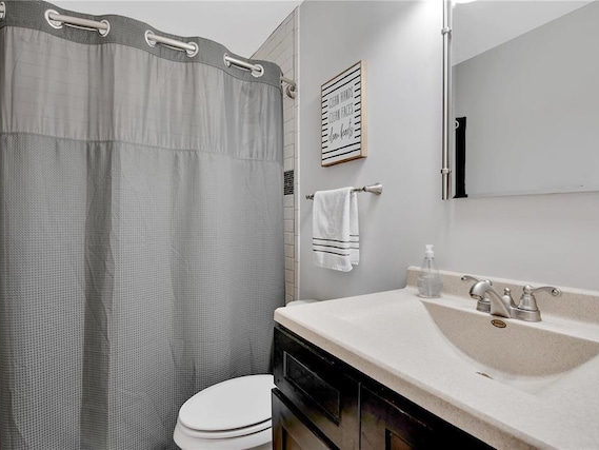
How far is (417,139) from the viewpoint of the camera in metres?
1.05

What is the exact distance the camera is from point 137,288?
1.30 meters

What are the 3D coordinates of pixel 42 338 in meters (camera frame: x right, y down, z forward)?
(-0.95, 0.42, 1.18)

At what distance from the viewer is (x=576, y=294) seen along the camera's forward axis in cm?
68

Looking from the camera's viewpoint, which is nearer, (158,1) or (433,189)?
(433,189)

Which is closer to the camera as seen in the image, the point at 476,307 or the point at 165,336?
the point at 476,307

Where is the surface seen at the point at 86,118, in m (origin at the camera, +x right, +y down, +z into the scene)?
(-0.84, -0.42, 1.26)

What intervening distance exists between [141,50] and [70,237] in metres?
0.81

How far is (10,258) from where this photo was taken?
3.73ft

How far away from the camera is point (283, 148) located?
1.84 meters

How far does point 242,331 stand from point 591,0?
1.66 metres

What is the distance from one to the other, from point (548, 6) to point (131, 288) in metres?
1.60

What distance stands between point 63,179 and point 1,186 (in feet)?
0.58

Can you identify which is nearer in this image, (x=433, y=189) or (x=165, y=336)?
(x=433, y=189)

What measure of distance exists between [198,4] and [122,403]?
1951 millimetres

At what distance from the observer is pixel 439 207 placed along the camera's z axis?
0.98m

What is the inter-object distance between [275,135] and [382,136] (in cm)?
67

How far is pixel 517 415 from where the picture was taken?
374 mm

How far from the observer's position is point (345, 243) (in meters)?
1.22

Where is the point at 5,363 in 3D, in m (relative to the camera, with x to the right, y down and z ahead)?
(-1.04, 0.49, 1.13)

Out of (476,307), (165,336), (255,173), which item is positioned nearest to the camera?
(476,307)

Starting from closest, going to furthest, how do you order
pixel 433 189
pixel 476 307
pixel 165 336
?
pixel 476 307 → pixel 433 189 → pixel 165 336

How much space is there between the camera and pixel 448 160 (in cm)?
94
